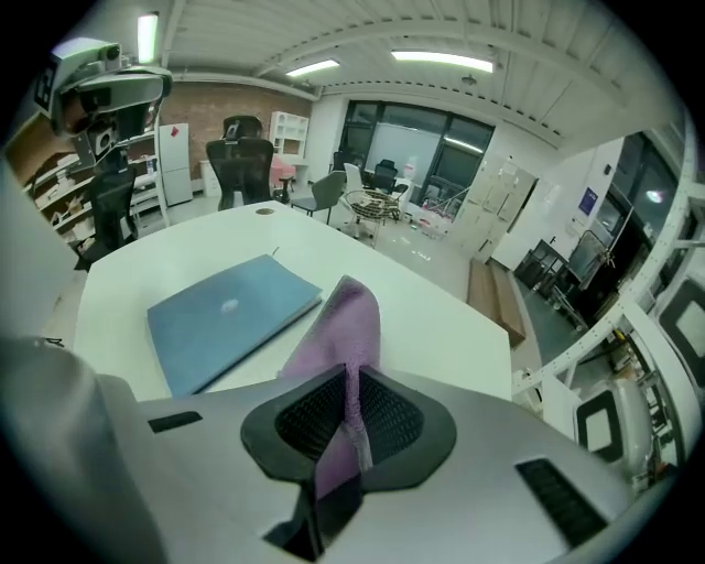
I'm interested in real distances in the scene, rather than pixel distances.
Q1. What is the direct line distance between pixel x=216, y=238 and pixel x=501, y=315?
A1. 212.8 cm.

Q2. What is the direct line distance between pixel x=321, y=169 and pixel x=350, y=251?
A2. 479.6 cm.

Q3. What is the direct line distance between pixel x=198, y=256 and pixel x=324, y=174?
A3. 476.3 cm.

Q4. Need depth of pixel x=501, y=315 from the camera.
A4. 134.3 cm.

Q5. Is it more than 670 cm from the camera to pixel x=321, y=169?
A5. No.

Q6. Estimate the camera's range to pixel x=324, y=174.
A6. 398.1 cm.

